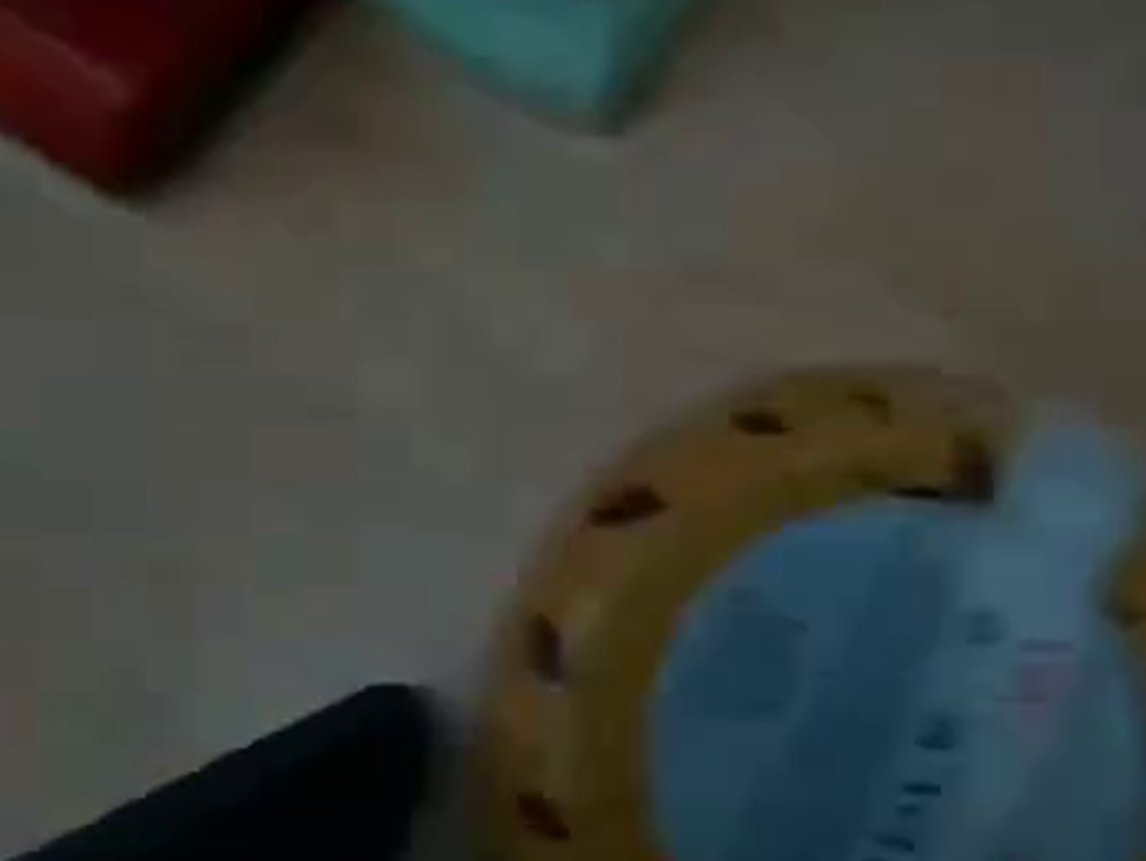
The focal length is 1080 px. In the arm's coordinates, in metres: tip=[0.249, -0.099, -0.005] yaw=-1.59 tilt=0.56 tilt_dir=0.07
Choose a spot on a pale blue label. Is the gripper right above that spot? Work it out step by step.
Pale blue label: pixel (892, 763)
Going straight down, the gripper lands at: (782, 735)
Gap right in the image ≈ 0.006 m
Gap up in the image ≈ -0.003 m
Image right, in the arm's axes = (cos(yaw), sin(yaw)) = (cos(-1.59), sin(-1.59)) = (-0.019, -1.000)
Image up, in the arm's axes = (-sin(yaw), cos(yaw)) = (1.000, -0.019)
Move = gap right * image right + gap up * image up = 0.006 * (-0.019, -1.000) + (-0.003) * (1.000, -0.019) = (-0.003, -0.006) m
Target = tip + move = (0.249, -0.099) + (-0.003, -0.006) = (0.246, -0.105) m
Distance to move = sqrt((-0.003)^2 + (-0.006)^2) = 0.007 m
Lined up (within 0.02 m)? 0.007 < 0.02, so yes
